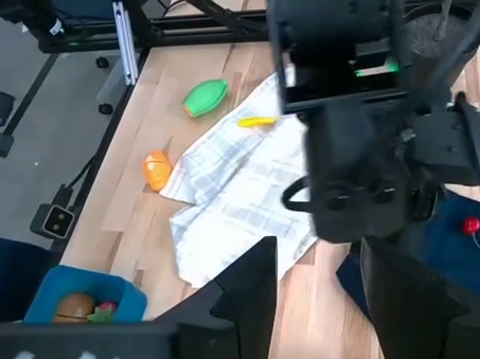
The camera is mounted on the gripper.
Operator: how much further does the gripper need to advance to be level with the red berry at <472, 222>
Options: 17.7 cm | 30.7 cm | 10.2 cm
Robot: 30.7 cm
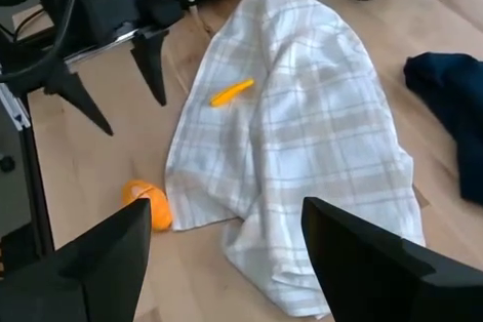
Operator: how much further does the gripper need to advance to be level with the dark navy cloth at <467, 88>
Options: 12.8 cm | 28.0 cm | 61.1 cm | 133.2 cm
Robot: 28.0 cm
